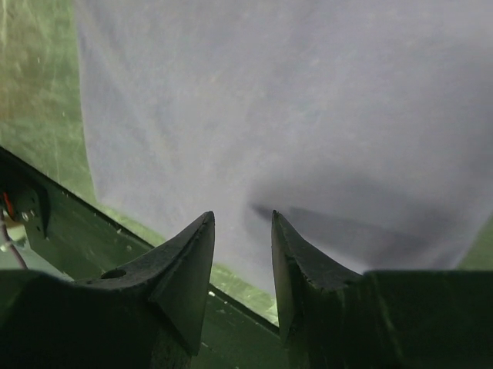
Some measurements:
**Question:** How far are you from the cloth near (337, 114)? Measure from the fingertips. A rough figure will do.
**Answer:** 7 centimetres.

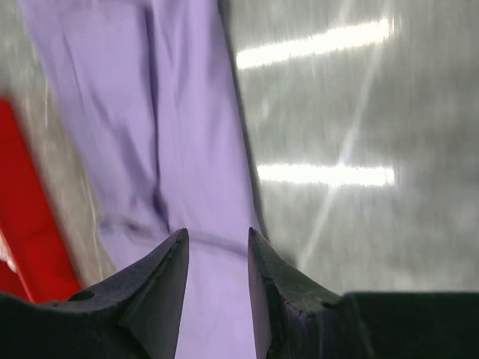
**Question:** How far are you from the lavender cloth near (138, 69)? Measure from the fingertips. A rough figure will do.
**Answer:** 18 centimetres.

